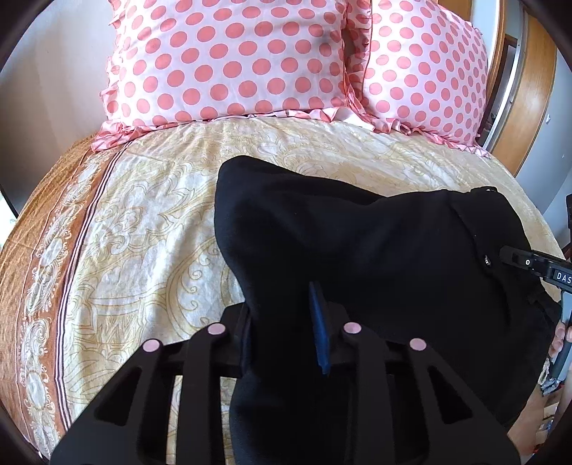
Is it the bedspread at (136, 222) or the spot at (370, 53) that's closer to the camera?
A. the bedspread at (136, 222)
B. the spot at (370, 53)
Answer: A
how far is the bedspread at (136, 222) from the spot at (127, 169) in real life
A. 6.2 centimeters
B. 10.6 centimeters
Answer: B
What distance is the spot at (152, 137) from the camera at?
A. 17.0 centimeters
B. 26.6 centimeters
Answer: B
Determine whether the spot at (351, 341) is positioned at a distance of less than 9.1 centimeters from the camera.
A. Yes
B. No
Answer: A
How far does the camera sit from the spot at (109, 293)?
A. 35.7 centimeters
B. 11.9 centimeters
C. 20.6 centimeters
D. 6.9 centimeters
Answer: B
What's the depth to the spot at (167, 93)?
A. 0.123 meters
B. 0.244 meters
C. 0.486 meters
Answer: B
